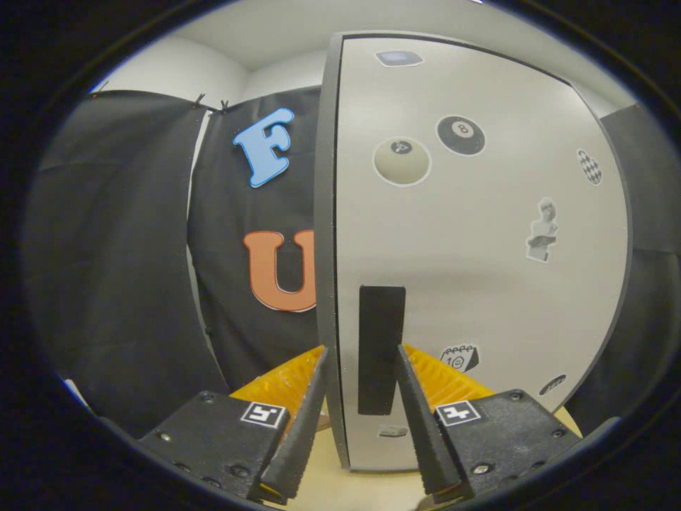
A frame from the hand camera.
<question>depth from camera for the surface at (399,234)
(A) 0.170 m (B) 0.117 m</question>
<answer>A</answer>
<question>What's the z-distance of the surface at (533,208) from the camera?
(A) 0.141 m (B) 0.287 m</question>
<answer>A</answer>
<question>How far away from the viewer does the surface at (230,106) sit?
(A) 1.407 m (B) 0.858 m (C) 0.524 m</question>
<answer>B</answer>
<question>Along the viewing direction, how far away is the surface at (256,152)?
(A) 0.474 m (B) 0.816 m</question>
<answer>B</answer>
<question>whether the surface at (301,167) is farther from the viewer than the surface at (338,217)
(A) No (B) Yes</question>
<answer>B</answer>
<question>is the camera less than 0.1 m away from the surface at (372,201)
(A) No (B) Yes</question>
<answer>A</answer>
